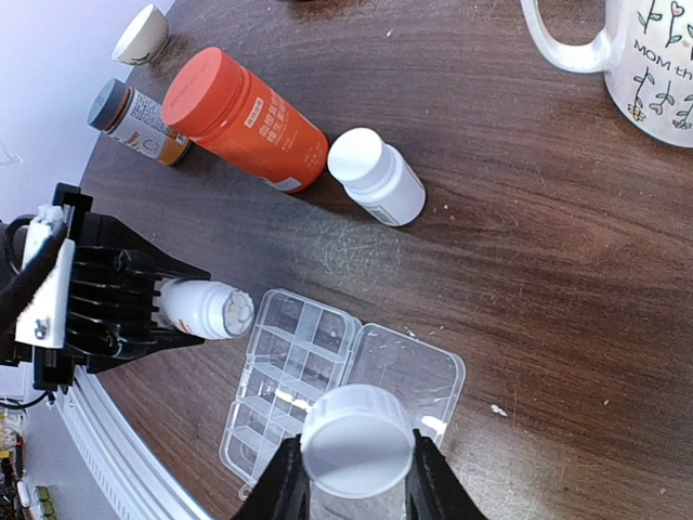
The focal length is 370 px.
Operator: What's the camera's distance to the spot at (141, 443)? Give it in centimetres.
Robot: about 28.8 cm
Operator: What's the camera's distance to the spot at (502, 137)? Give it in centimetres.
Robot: about 19.2 cm
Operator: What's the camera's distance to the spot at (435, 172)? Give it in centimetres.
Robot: about 20.8 cm
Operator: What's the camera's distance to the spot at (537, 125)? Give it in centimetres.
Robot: about 18.3 cm
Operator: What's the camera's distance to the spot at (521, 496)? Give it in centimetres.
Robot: about 14.2 cm
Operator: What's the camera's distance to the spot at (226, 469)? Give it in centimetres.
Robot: about 23.3 cm
